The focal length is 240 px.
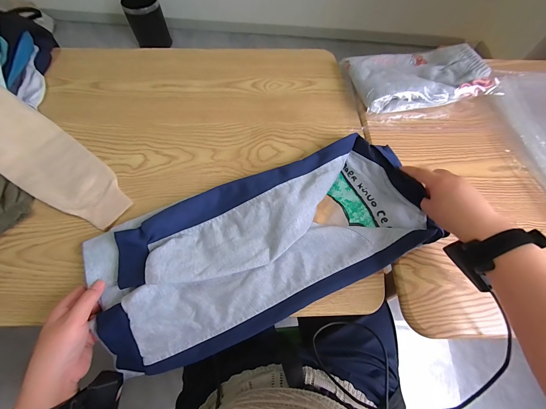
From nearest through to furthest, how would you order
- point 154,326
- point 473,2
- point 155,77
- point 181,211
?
1. point 154,326
2. point 181,211
3. point 155,77
4. point 473,2

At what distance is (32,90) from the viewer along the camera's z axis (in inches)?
19.77

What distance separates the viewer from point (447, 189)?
0.32m

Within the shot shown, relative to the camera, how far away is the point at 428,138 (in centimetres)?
48.4

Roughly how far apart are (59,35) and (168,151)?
2297 mm

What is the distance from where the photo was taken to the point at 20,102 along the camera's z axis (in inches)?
17.31

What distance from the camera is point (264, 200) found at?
387 millimetres

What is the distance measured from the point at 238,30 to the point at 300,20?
1.771 feet

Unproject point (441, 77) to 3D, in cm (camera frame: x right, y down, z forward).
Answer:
(35.4, -26.8, 51.4)

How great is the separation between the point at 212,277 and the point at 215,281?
1.8 centimetres

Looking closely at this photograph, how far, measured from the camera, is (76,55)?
22.22 inches

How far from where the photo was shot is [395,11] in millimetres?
1926

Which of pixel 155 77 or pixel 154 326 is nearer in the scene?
pixel 154 326

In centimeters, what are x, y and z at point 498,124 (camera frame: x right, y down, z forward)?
(46.0, -16.2, 49.8)

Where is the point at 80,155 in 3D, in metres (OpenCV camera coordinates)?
(-0.351, -0.089, 0.446)

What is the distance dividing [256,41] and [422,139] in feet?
6.26

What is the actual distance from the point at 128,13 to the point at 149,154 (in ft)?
5.79

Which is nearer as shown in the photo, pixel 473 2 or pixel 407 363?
pixel 407 363

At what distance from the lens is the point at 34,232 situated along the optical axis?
39.0cm

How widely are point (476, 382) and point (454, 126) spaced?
1.01 metres

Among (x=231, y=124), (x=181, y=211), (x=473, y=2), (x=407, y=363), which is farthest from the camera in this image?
(x=473, y=2)

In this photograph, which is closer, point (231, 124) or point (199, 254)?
point (199, 254)

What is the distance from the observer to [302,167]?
42.2 cm
